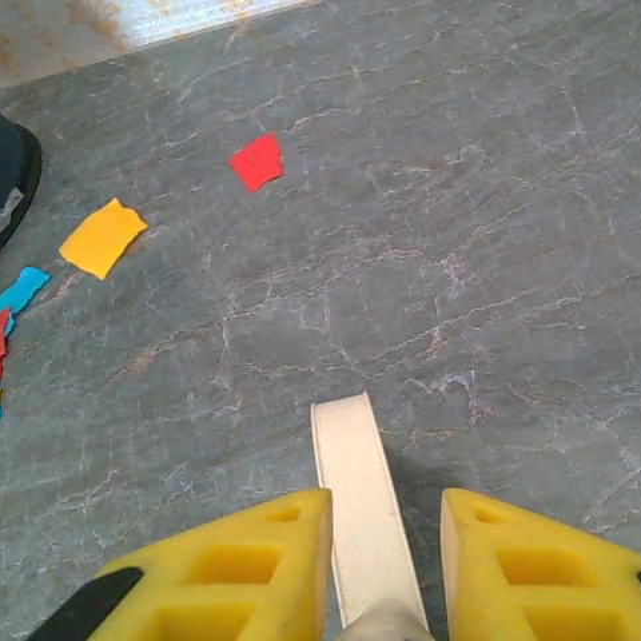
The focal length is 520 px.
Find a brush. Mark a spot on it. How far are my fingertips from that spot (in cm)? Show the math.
Where the fingertips would meet: pixel (390, 512), depth ≈ 9.3 cm
Brush: pixel (357, 494), depth ≈ 16.0 cm
Ahead = object depth - fingertip depth = 16.0 - 9.3 = 6.7 cm
Right of the fingertips ≈ -1.0 cm
Down from the fingertips ≈ 2.0 cm
Total distance = √(ahead² + right² + down²) = √(6.7² + (-1.0)² + 2.0²) = 7.1 cm
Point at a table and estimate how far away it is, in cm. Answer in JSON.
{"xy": [557, 267], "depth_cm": 28.6}
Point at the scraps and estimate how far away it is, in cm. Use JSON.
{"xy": [103, 237], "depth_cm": 40.4}
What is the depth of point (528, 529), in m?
0.074
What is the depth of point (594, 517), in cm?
22.8
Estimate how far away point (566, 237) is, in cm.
29.3
